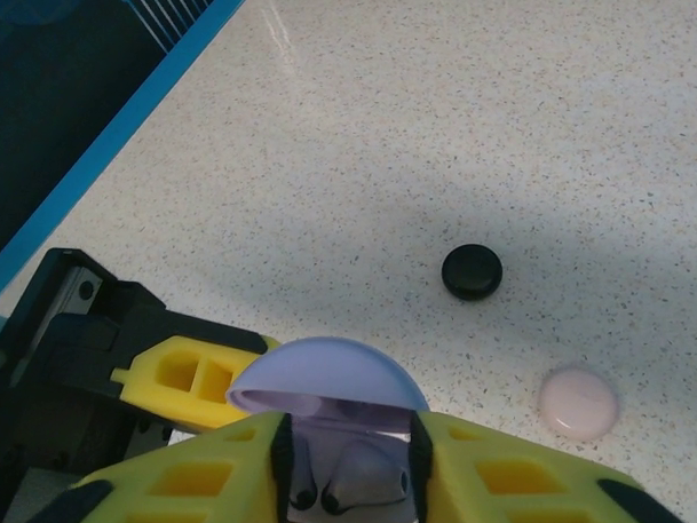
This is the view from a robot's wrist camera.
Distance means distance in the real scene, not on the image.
dist pixel (559, 456) to pixel (210, 451): 5.5 cm
dist pixel (551, 46) to pixel (462, 488): 53.7 cm
dist pixel (302, 112) to pixel (377, 50): 12.3 cm
pixel (210, 451) depth: 7.1 cm
pixel (377, 50) camera range: 55.6 cm
depth of pixel (462, 488): 6.1 cm
